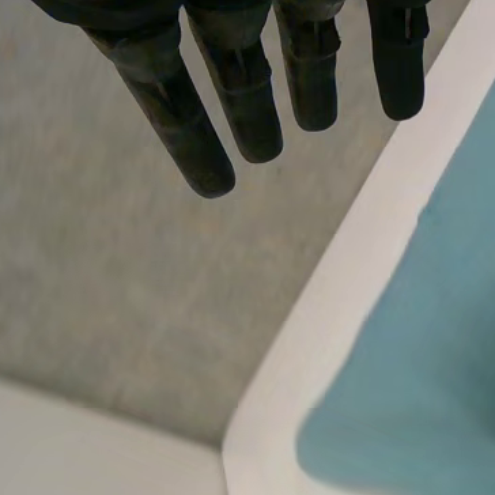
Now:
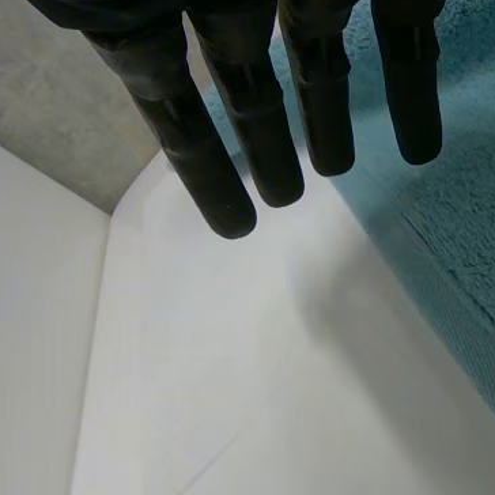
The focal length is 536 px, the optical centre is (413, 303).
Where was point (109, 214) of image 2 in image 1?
[219, 449]
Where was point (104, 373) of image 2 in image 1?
out of view
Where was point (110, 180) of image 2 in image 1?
[214, 419]
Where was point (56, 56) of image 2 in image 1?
[159, 334]
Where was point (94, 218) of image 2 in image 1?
[209, 461]
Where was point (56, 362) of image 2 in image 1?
out of view
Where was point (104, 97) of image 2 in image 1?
[199, 353]
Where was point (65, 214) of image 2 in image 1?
[188, 469]
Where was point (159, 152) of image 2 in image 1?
[251, 385]
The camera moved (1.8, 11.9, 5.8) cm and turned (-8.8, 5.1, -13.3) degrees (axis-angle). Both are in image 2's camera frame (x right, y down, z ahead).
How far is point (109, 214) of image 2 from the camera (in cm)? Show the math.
Match in image 1: (219, 449)
Lens distortion: small
With the camera's turn undone = (219, 449) rotated by (8.8, -5.1, 13.3) degrees = (149, 314)
Disparity in y = 314 - 214 = 100 px
Pixels from centre = 314 - 303 = 11 px
Depth = (focal length * move down - pixels from centre * move ahead) / disparity = (536 * 11.9 - 11 * 5.8) / 100 = (6378.4 - 63.8) / 100 = 6314.6 / 100 = 63.1 cm
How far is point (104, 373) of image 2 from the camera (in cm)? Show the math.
Match in image 1: out of view, so can't triangulate
Estimated depth ~ 34.8 cm
